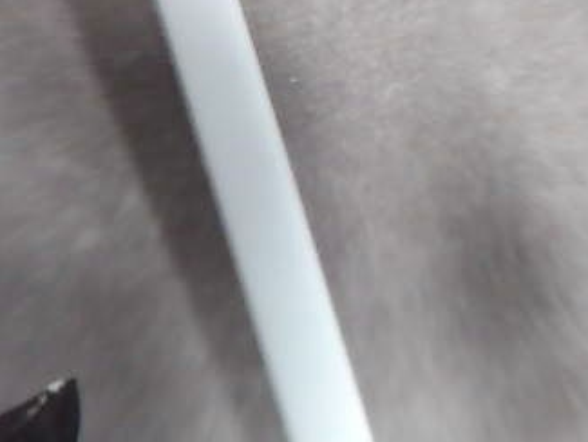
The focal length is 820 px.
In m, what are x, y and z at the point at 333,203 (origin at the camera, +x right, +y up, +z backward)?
(0.011, 0.005, -0.216)

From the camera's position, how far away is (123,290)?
0.677 ft

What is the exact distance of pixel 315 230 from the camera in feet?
0.70

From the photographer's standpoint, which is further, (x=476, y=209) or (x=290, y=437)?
(x=476, y=209)

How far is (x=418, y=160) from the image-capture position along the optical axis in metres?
0.22

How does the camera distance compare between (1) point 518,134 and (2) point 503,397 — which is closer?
(2) point 503,397

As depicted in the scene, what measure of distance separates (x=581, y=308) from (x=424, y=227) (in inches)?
1.87

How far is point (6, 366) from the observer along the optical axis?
19.9 cm

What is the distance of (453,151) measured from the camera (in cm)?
22.3

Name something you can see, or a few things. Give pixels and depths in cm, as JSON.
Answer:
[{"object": "table", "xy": [581, 221], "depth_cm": 22.1}, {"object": "cup brush", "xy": [257, 241], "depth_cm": 19.6}]

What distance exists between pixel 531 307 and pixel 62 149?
12.8 cm

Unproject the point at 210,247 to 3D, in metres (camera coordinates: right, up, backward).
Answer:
(-0.021, -0.007, -0.211)

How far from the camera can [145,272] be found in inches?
8.18

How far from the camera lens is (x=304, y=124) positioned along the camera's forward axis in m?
0.22

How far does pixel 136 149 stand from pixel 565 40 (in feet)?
0.41

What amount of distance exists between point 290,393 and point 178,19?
9.4cm

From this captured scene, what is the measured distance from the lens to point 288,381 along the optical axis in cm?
19.2
